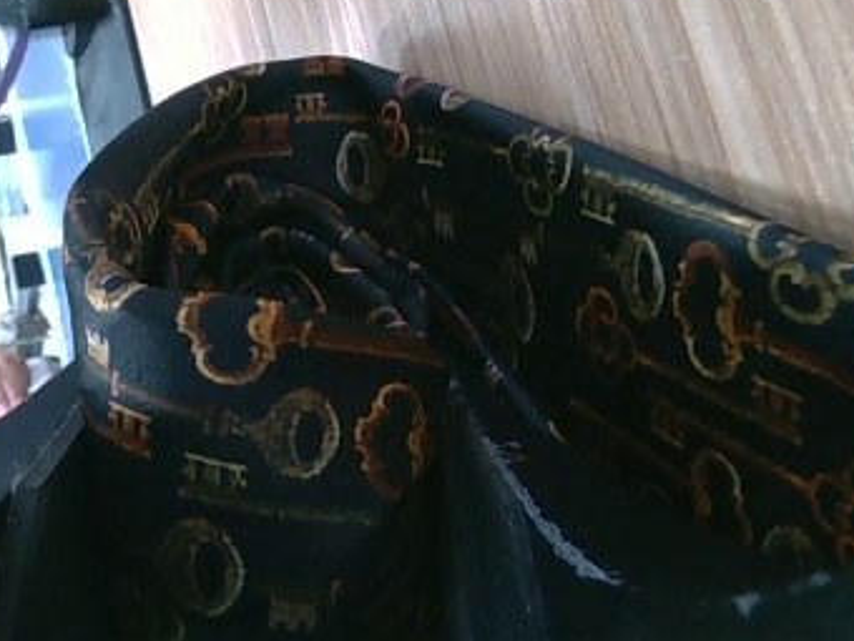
The axial distance from the jaws to the cloth at pixel (315, 242) is 0.010 m.
The left/right gap between the gripper fingers and the cloth at pixel (315, 242) measures 0.006 m to the right.
